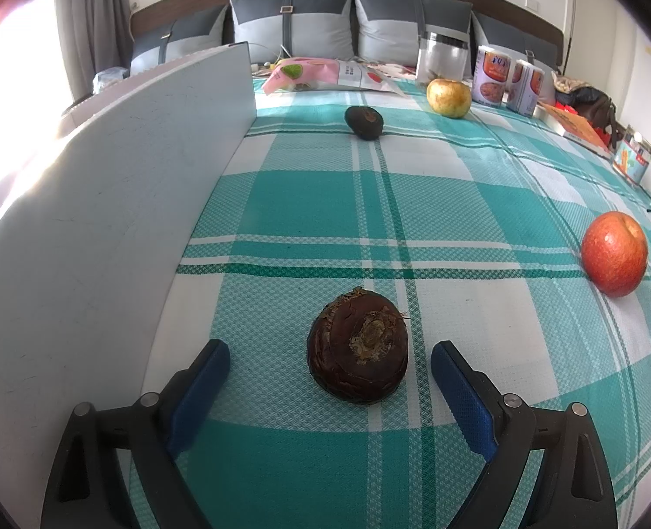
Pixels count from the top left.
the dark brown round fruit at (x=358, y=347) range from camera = 9 centimeters
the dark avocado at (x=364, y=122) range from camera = 22 centimeters
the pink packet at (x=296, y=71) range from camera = 32 centimeters
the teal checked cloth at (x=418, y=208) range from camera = 17 centimeters
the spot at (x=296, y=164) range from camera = 21 centimeters
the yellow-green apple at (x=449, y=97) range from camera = 27 centimeters
